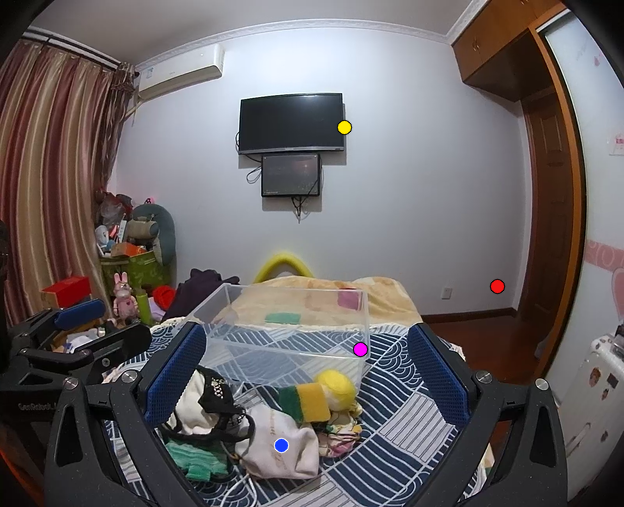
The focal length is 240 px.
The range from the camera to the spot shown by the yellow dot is 1.480 m.
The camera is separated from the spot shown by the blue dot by 0.166 m.
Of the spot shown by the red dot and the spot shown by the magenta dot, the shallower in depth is the spot shown by the magenta dot.
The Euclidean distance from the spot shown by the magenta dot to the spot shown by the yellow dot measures 1.555 m.
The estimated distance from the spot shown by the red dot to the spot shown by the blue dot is 2.272 m.
